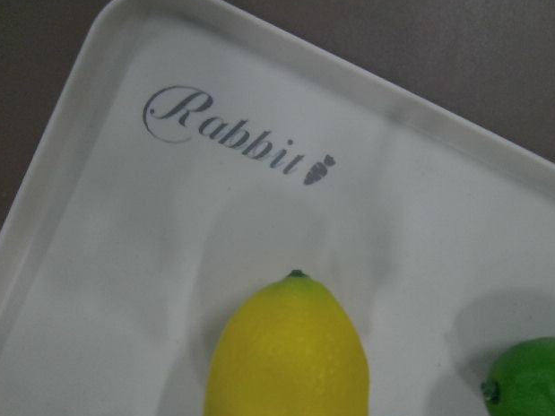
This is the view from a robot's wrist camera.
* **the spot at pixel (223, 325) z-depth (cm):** 19.1
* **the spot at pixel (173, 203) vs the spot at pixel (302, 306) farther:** spot at pixel (173, 203)
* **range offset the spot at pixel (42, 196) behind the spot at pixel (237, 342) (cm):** 3.6
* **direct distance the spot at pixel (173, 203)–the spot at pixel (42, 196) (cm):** 5.6
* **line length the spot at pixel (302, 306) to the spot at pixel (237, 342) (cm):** 2.6
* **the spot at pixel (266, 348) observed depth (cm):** 13.7
